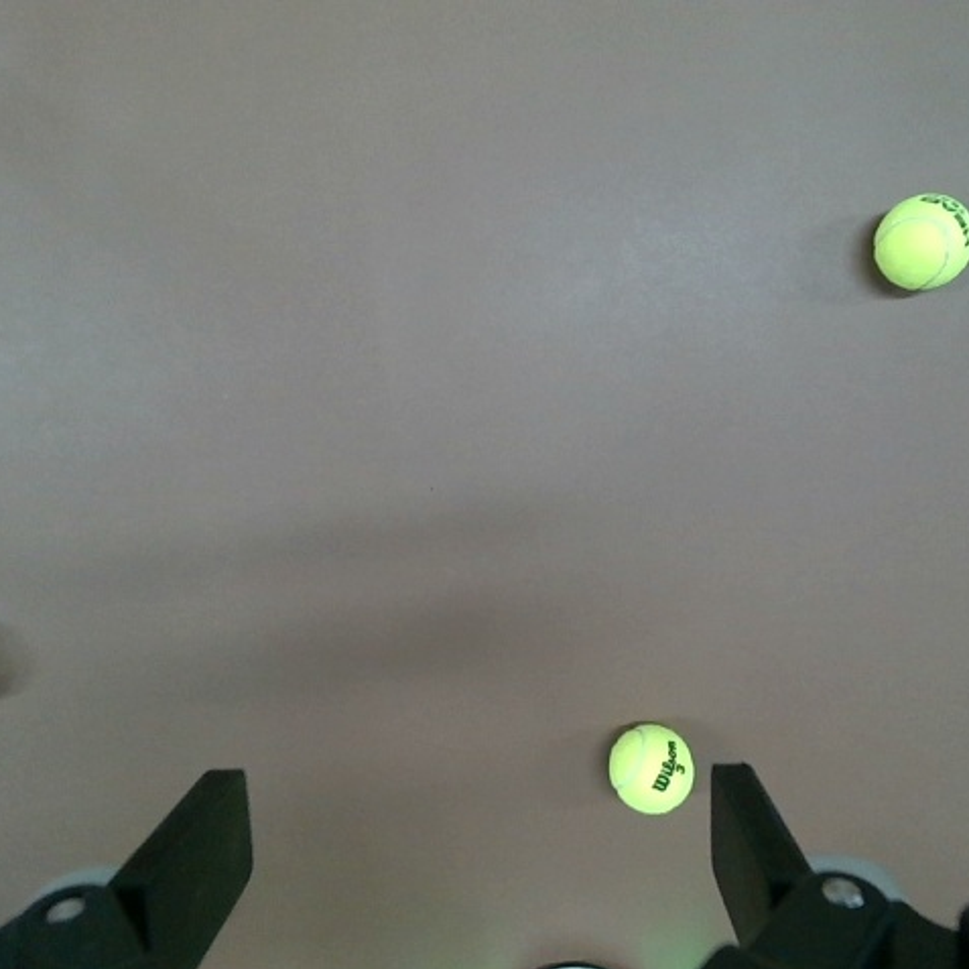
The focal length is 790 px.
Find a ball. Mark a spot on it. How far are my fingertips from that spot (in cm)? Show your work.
Where the fingertips would meet: at (481, 777), depth ≈ 16.4 cm
Ball: at (927, 232), depth ≈ 54.1 cm
Ahead = object depth - fingertip depth = 54.1 - 16.4 = 37.7 cm
Right of the fingertips ≈ 28.4 cm
Down from the fingertips ≈ -23.9 cm
Total distance = √(ahead² + right² + down²) = √(37.7² + 28.4² + (-23.9)²) = 52.9 cm
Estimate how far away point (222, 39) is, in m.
0.588
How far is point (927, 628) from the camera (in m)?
0.644
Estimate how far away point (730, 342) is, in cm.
61.2
